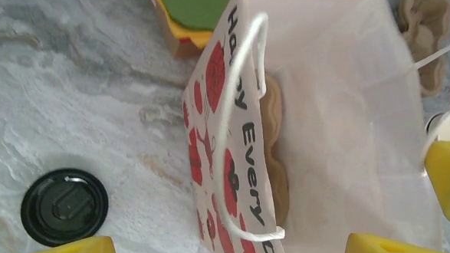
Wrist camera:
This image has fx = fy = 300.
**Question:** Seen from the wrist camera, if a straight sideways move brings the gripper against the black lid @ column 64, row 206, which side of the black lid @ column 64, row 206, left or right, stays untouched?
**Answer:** left

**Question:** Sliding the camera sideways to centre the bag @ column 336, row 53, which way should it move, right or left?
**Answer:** right

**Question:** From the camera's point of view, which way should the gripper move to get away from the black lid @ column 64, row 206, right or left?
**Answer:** right

